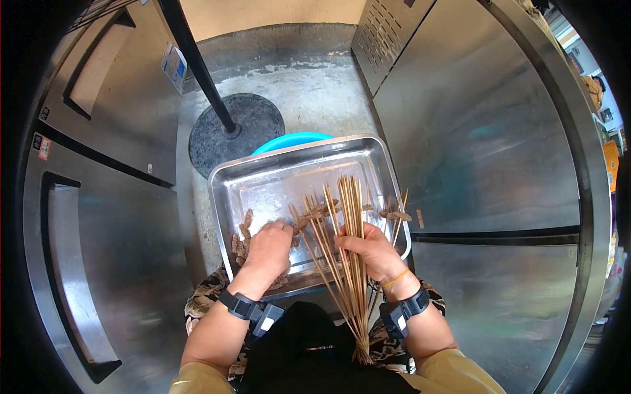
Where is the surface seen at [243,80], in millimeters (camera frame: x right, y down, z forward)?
(-395, -592, 804)

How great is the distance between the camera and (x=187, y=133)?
0.708m

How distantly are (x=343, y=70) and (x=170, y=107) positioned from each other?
2.762ft

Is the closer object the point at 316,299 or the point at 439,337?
the point at 439,337

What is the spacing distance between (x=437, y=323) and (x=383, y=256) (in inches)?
6.18

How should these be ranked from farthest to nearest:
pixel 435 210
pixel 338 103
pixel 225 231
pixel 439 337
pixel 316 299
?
pixel 338 103
pixel 316 299
pixel 435 210
pixel 225 231
pixel 439 337

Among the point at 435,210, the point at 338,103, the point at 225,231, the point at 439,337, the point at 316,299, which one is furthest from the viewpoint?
the point at 338,103

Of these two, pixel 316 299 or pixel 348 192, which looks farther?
pixel 316 299

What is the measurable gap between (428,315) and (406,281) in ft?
0.253

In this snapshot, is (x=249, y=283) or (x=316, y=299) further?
(x=316, y=299)

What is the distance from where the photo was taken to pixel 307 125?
820mm

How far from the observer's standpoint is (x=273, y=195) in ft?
1.388

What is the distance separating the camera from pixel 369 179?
46.2 cm

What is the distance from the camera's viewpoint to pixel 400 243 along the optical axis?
0.429 m

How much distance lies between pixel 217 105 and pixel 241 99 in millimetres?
271

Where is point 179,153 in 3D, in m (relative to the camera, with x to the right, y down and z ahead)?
(-0.619, -0.207, 0.691)

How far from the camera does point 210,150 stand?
692mm

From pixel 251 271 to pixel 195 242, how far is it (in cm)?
55.2

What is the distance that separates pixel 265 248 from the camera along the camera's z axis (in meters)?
0.318

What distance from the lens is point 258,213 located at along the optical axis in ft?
1.365

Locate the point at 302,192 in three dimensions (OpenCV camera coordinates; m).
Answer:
(-0.045, -0.021, 0.430)

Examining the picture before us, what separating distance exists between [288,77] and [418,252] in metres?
0.965

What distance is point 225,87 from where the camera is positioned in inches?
30.37
